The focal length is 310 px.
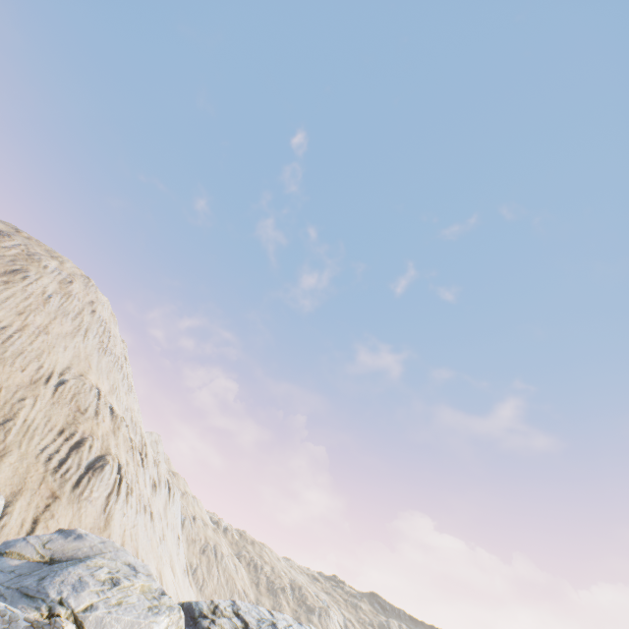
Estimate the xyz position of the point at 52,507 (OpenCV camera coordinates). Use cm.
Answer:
(-2518, 1857, 3023)

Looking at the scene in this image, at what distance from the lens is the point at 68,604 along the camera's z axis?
12.3 meters

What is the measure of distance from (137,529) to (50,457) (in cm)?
1441

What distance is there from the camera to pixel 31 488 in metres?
30.1

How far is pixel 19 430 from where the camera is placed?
3394 centimetres

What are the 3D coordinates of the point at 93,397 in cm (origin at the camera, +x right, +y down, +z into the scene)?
(-3519, 1324, 5016)

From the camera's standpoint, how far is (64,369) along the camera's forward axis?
50094mm

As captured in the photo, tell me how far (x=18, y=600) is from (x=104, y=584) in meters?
3.17

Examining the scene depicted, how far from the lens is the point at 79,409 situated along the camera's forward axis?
4528cm

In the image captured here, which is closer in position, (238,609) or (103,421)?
(238,609)

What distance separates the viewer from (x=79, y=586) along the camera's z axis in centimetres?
1348

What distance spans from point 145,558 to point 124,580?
3187cm

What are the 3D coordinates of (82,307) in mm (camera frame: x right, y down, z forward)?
(-49009, -1554, 66312)

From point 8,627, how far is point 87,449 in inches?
1351

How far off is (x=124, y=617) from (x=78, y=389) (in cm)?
4471

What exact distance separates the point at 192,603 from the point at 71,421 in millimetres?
35515

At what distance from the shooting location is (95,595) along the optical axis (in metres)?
13.4

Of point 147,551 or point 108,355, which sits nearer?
point 147,551

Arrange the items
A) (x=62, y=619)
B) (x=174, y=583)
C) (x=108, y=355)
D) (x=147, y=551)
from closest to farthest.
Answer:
(x=62, y=619)
(x=147, y=551)
(x=174, y=583)
(x=108, y=355)

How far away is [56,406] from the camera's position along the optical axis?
137 ft

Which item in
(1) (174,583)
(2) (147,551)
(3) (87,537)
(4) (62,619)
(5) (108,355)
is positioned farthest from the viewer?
(5) (108,355)

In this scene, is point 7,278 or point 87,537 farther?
point 7,278

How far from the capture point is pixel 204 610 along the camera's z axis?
17953 mm
